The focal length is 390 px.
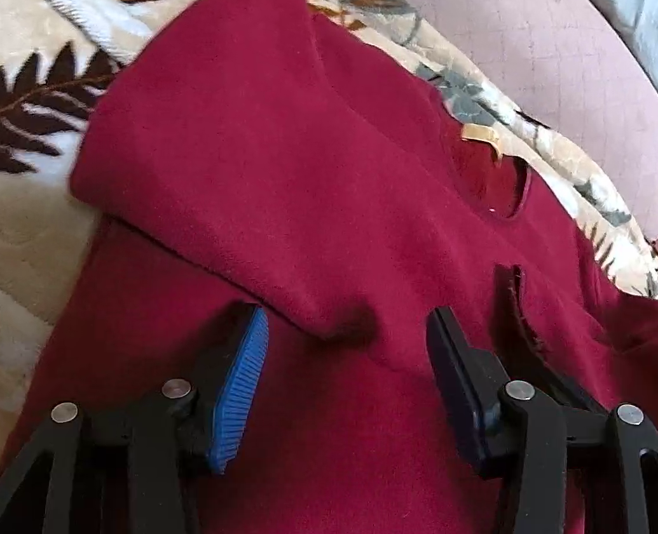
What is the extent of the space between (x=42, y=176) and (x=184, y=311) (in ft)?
0.243

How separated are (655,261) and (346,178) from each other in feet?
1.977

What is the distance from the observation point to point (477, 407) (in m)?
0.078

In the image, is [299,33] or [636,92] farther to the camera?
[636,92]

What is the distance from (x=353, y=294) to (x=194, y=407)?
0.082 m

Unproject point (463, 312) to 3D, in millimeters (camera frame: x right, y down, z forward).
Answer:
(64, 23, 181)

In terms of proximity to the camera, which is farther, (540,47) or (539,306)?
(540,47)

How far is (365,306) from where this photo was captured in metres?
0.148

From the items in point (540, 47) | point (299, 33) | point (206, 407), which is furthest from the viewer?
point (540, 47)

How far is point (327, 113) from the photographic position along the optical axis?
0.549ft

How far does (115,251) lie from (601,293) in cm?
36.3

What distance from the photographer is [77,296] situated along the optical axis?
0.324 ft

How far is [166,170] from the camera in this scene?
0.110 metres

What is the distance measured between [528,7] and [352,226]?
0.352m

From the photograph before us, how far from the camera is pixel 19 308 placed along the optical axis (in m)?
0.088

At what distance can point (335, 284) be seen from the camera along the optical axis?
0.145m

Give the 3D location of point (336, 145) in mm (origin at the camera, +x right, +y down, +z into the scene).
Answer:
(3, -53, 166)

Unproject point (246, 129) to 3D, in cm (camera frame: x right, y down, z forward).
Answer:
(-3.0, -4.9, 13.2)

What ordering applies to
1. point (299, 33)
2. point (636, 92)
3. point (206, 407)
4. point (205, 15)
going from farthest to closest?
1. point (636, 92)
2. point (299, 33)
3. point (205, 15)
4. point (206, 407)

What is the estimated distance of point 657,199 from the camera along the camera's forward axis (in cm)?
42.1

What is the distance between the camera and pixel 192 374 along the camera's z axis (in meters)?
0.086

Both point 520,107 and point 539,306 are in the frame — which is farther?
point 520,107

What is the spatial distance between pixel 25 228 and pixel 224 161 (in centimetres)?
7.4
